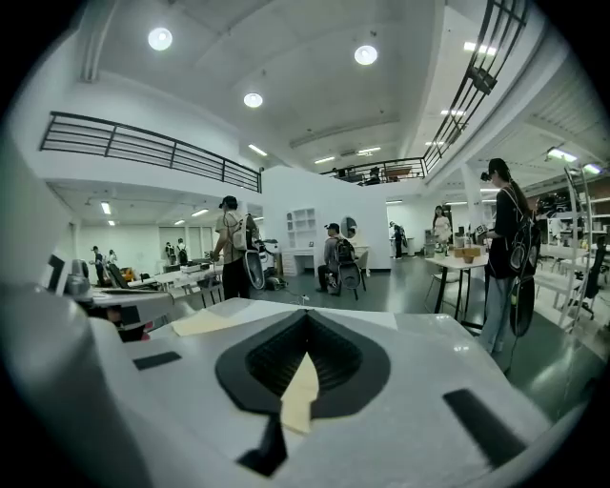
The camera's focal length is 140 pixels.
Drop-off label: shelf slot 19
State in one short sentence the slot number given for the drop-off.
The drop-off is shelf slot 19.
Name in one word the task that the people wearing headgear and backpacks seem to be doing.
Teleoperation
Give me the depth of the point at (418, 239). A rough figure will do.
about 16ft
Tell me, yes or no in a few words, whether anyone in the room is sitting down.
Yes, one person is seated.
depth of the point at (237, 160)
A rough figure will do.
about 14ft
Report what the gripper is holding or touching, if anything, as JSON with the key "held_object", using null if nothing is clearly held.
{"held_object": null}
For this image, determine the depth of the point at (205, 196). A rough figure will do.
about 11ft
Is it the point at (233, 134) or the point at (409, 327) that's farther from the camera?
the point at (233, 134)
